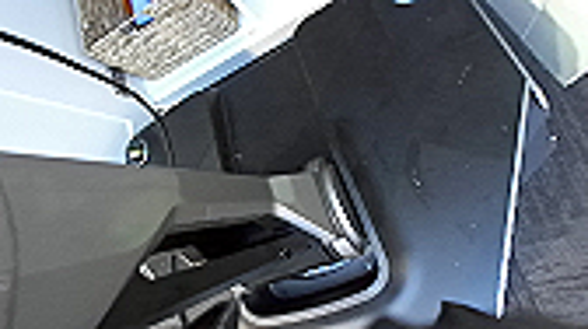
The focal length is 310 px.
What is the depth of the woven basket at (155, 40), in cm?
69.9
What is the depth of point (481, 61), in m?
0.36
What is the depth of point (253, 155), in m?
0.52
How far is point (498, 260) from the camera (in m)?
0.32
